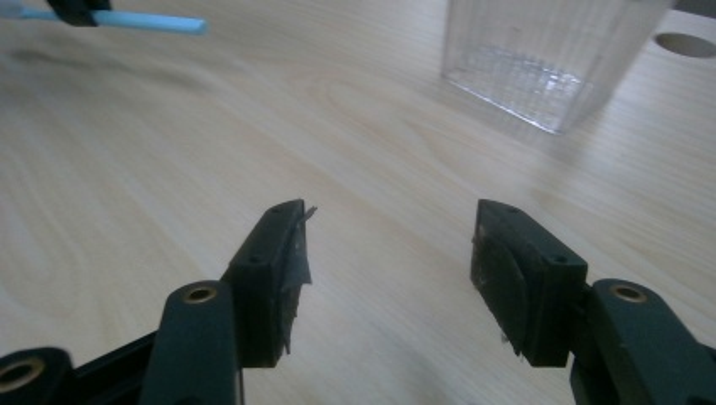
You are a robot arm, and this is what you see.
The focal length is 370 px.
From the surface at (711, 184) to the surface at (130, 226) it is 31 centimetres.
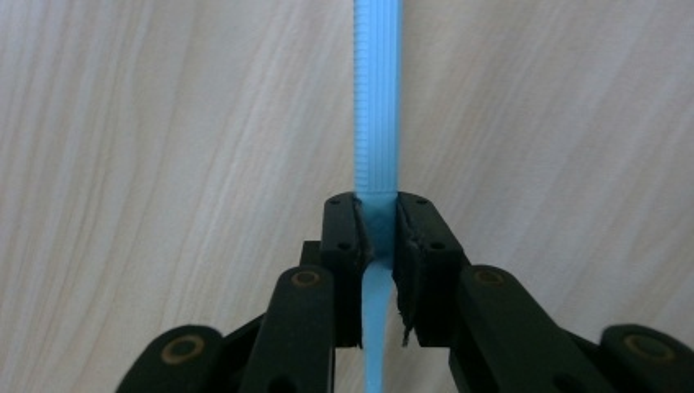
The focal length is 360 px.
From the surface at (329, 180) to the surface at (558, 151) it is 9 centimetres.
